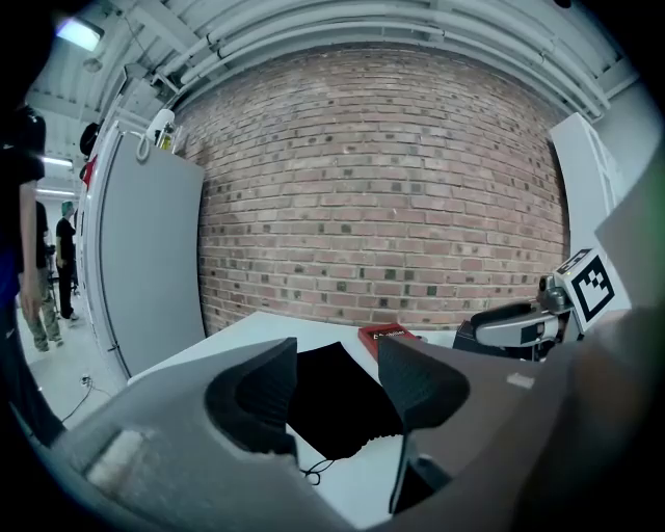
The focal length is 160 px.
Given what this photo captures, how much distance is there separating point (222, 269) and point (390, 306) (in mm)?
846

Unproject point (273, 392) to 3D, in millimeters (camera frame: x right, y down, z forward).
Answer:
(-30, 64, 62)

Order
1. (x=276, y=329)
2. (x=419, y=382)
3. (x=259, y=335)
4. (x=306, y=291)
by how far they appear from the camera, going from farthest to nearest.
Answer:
(x=306, y=291), (x=276, y=329), (x=259, y=335), (x=419, y=382)

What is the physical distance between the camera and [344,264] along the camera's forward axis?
2.048 feet

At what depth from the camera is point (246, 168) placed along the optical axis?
2.191ft

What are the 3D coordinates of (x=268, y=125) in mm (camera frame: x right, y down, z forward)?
(-342, -724, 628)

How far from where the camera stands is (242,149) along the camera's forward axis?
26.16 inches

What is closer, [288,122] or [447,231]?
[447,231]

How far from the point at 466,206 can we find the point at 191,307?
1.400 m

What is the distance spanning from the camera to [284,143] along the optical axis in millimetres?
623

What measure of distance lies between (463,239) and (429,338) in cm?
41.8

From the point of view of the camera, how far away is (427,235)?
1.821 ft

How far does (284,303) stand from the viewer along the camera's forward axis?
0.687 m

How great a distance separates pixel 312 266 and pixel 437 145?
29.86 inches

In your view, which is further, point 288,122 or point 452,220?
point 288,122

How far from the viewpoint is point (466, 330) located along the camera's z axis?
0.366 m

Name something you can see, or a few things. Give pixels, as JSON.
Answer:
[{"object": "bag", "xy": [344, 410]}]

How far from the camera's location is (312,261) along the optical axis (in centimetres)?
64.6
